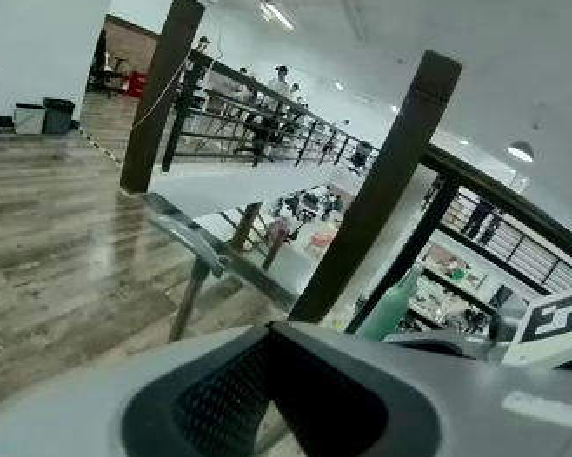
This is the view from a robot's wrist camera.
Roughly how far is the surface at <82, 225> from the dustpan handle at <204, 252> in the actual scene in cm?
127.3
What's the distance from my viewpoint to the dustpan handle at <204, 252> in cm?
29.0
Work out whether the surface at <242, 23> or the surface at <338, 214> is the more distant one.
surface at <338, 214>
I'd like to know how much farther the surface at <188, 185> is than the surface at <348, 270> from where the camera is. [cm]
92.8
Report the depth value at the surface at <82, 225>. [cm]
113.2
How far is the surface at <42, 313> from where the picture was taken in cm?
68.6
